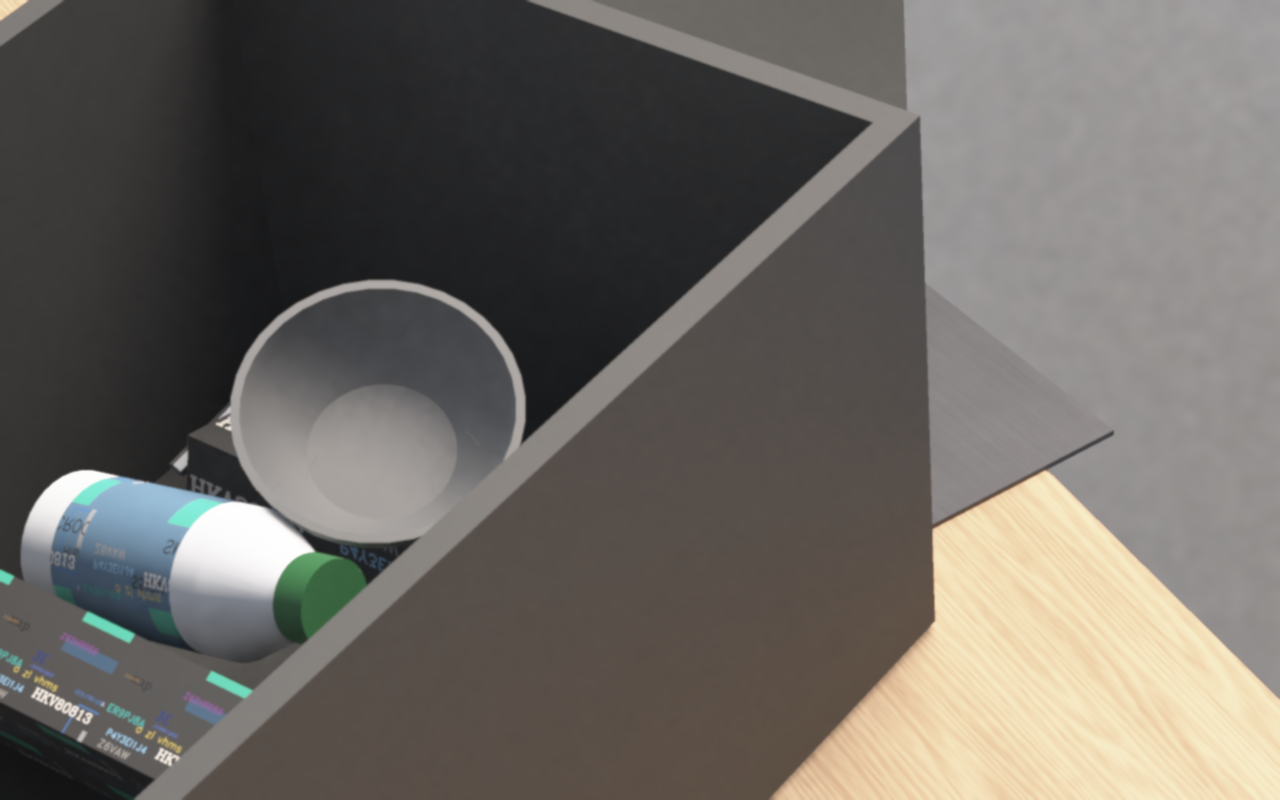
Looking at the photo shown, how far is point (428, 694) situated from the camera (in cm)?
114.9

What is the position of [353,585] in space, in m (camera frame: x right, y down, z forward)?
(-0.092, 0.060, 1.286)

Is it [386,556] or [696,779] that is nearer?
[696,779]

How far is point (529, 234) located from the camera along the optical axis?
4.650ft

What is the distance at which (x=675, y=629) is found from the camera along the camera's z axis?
1.260 m

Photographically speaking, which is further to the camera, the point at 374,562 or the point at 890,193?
the point at 374,562

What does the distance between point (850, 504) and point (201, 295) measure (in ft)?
0.953

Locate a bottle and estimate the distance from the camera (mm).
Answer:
[183, 566], 1290 mm

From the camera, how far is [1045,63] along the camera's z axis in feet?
6.711

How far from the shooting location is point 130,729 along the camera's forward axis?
1278 millimetres

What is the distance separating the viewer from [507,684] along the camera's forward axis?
3.887 ft

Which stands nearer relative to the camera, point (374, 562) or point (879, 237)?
point (879, 237)

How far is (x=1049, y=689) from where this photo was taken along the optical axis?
1392 mm

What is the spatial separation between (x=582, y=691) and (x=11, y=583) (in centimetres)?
21.4

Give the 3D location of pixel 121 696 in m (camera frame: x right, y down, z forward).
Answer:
(-0.167, 0.095, 1.285)

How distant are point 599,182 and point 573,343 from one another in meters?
0.081

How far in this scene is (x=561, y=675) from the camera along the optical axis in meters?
1.210

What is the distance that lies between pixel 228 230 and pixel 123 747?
275 millimetres
